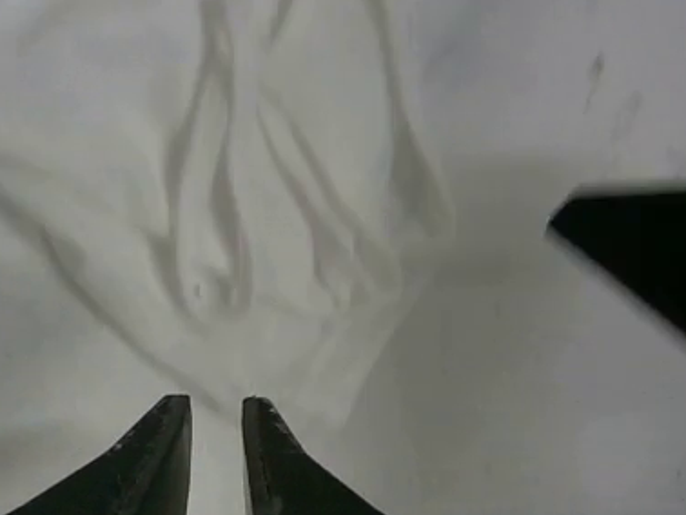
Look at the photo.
Verify: pixel (503, 0) has smaller depth from the camera than pixel (62, 71).

no

How far is pixel (202, 463) located from pixel (503, 0) (mm)?

204 mm

What's the spatial distance between pixel (603, 392) and pixel (62, 71) (mm)?

267 mm

Which is closest to the camera between pixel (260, 296) and pixel (659, 396)?

pixel (260, 296)

I'd like the distance from the camera to pixel (175, 216). Report lengths in mm.

196 mm

How far does pixel (260, 296) sit from pixel (175, 216) (mm)?

37 mm

Could you check if pixel (202, 463) is closer to the camera than 100 mm?

no

Estimate depth: pixel (603, 392). Report lengths in mm.

333 mm

